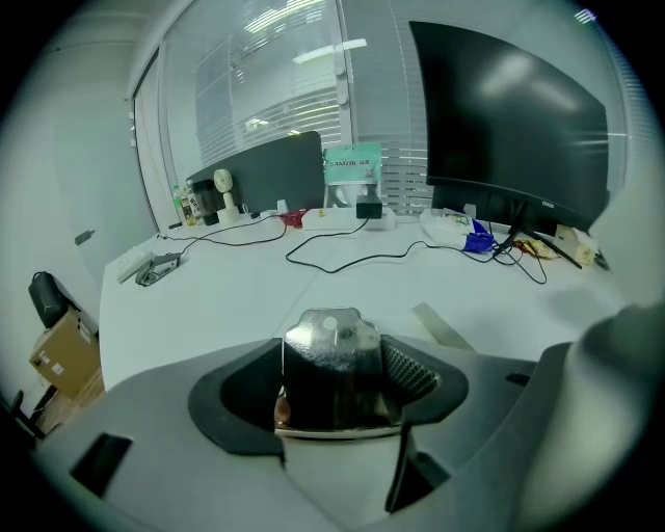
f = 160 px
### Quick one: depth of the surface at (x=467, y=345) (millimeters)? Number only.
99

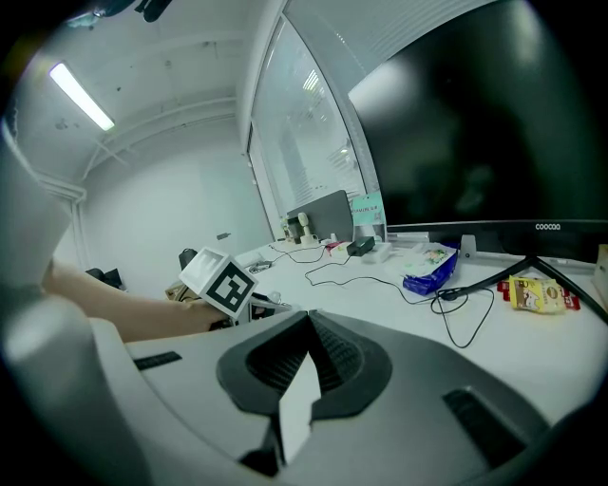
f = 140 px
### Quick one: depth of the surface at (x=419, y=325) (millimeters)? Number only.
161

